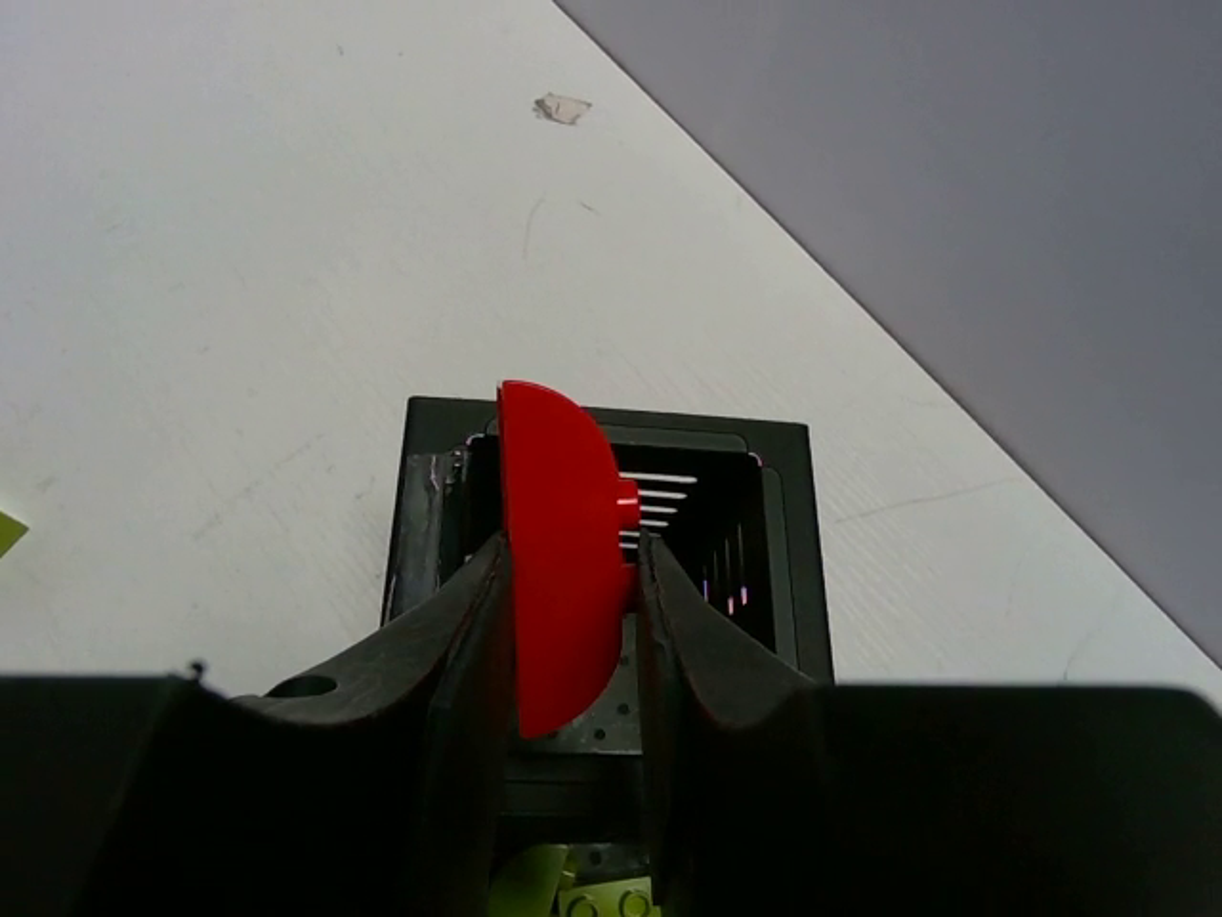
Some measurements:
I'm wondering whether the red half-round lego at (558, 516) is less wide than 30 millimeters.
Yes.
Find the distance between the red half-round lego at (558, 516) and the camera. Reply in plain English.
I'd estimate 135 millimeters.
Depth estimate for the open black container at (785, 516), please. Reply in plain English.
I'd estimate 192 millimeters.
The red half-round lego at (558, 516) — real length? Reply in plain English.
It comes to about 57 millimeters.
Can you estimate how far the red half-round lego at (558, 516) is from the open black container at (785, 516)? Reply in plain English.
The distance is about 78 millimeters.
